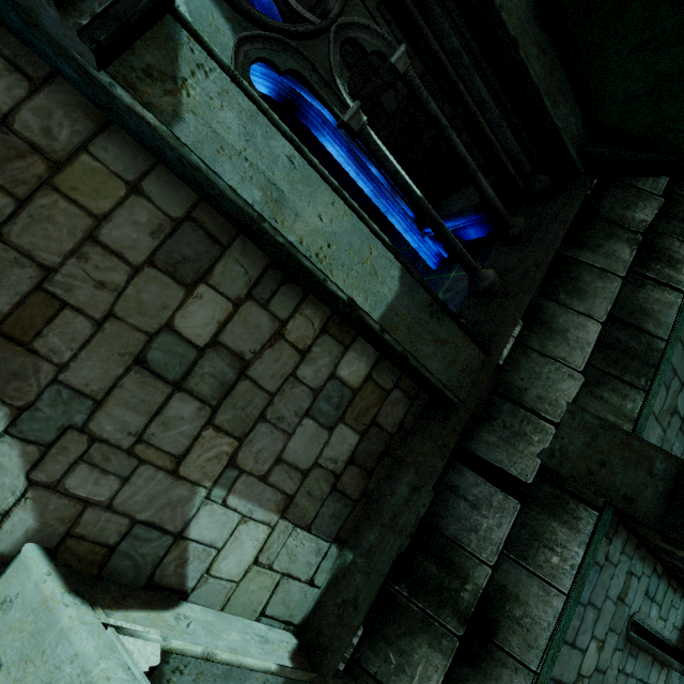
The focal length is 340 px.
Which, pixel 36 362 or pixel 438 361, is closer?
pixel 36 362

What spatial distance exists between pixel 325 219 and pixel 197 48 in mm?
1216

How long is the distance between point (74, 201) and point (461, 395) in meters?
3.35

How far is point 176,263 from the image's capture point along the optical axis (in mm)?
2424

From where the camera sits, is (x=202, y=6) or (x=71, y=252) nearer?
(x=71, y=252)

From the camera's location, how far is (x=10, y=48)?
196 centimetres

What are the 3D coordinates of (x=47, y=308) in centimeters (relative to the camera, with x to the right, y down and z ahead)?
(-181, -21, 211)

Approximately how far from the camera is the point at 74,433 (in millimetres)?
2219

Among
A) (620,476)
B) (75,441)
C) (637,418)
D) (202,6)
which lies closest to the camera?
(75,441)

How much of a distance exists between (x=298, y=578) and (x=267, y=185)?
129 inches

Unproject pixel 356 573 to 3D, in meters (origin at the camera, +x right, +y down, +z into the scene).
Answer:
(0.13, 2.03, 3.00)

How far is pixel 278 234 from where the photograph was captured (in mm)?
2314

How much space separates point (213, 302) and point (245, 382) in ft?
2.18

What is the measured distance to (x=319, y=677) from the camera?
2.71 m

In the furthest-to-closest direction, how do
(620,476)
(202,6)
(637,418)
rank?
(637,418)
(620,476)
(202,6)

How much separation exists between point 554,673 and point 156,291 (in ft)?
16.4

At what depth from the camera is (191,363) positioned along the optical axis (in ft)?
8.27

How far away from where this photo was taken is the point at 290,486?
2.96 m

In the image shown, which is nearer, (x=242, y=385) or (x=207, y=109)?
(x=207, y=109)

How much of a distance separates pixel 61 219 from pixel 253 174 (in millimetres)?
1210

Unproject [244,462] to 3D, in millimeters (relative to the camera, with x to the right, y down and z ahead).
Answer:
(-790, 971, 2762)

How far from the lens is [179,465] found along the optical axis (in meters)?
2.52

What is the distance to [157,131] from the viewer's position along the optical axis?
1959mm
